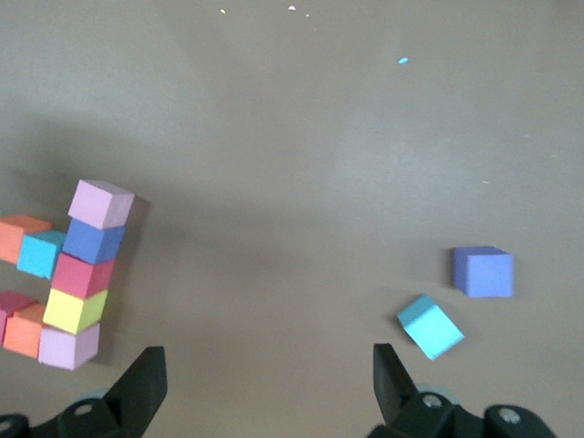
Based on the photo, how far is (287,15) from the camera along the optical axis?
0.54m

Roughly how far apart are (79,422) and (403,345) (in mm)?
547

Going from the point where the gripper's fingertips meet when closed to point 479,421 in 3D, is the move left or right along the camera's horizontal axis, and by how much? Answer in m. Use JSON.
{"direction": "right", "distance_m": 0.065}

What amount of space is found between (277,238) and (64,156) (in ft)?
1.30

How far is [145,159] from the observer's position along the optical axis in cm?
58.9

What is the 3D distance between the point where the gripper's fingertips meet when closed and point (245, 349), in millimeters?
467

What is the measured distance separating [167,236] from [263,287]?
184mm

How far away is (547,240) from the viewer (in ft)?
1.74

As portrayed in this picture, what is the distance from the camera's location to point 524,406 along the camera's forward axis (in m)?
0.56

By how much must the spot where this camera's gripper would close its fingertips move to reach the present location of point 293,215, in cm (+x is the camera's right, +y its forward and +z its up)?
(0.9, 40.6, 6.7)

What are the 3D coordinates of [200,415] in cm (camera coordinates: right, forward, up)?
(-16.5, 61.5, -34.3)

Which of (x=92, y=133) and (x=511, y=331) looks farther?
(x=92, y=133)

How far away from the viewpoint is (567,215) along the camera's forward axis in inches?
20.66

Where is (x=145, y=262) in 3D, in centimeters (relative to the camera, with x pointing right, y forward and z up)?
(-25.5, 60.5, -7.2)

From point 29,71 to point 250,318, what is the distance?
56.4 centimetres

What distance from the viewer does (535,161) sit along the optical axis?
20.61 inches

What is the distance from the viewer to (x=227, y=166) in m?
0.57

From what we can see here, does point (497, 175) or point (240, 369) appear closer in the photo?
point (497, 175)

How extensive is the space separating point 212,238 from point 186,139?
16.9 centimetres

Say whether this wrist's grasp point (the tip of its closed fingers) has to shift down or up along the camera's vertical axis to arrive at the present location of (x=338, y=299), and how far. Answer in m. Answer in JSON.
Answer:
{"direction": "down", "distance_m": 0.069}

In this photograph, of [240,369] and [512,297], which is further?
[240,369]

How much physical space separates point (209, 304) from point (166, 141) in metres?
0.28

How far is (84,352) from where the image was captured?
1.944 feet

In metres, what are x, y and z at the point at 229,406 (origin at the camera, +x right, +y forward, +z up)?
(-0.112, 0.608, -0.322)

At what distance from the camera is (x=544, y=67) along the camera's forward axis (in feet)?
1.67
